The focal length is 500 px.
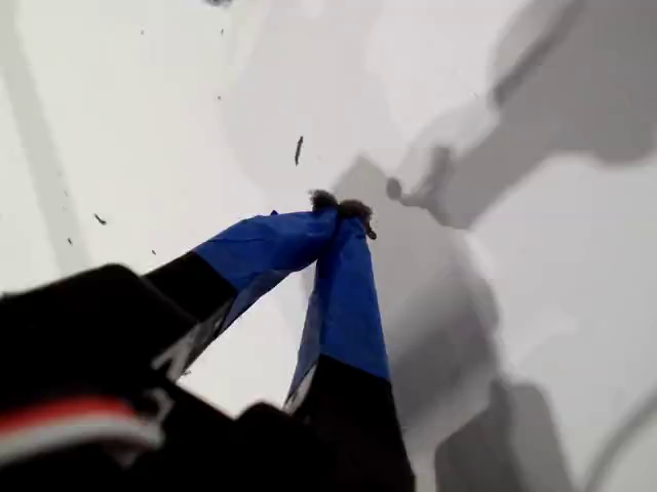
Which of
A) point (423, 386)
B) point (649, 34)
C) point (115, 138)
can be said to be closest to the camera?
point (649, 34)

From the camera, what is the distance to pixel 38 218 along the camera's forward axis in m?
0.31

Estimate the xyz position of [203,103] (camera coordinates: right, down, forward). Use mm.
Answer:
(-52, -61, 215)

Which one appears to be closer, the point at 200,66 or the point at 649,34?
the point at 649,34

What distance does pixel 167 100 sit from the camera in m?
0.23

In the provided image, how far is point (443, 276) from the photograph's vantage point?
6.59 inches

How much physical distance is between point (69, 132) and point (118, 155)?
49mm

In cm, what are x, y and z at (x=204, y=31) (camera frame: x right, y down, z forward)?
(-5.0, -9.0, 21.1)

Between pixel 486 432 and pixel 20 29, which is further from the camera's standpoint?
pixel 20 29

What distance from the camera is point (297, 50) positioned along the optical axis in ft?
0.62

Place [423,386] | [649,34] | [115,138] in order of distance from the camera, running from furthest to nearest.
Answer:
[115,138], [423,386], [649,34]

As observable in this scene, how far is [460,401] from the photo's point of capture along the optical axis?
172 millimetres

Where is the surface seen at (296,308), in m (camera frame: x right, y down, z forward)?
(-0.012, 0.026, 0.211)

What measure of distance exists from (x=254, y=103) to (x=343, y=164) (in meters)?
0.05

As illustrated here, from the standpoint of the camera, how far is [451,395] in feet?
0.57

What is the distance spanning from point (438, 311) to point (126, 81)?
18.1 centimetres

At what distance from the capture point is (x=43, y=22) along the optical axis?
0.897 ft

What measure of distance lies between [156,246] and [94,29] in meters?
0.11

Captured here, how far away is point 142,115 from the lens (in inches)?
9.40

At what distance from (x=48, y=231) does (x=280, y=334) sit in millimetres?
181

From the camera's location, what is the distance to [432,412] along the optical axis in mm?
178

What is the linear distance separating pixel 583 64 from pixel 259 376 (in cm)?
17.3

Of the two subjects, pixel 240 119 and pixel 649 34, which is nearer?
pixel 649 34
